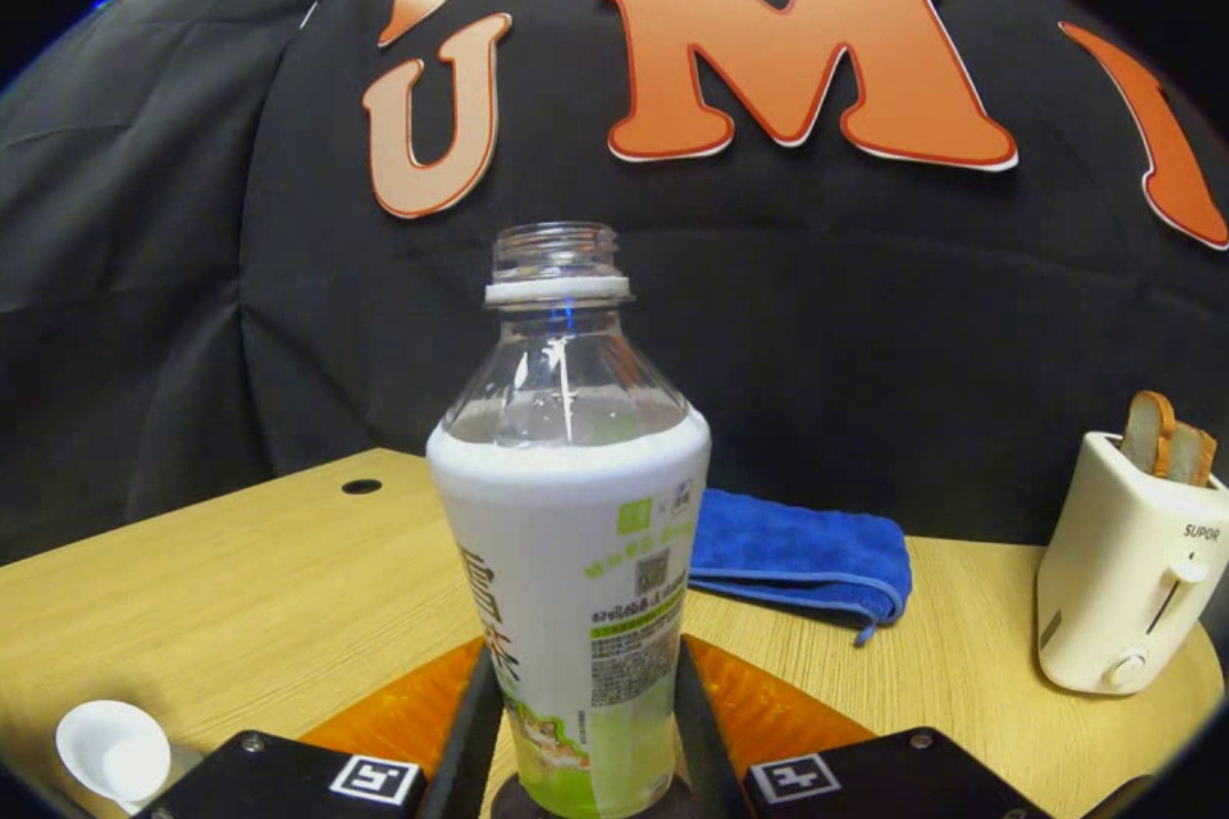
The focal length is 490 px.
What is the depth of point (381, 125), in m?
0.503
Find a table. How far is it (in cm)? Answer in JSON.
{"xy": [243, 590], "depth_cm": 33.4}
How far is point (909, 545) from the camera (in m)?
0.362
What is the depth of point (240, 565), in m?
0.378
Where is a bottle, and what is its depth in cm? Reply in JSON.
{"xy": [575, 560], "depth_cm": 8.1}
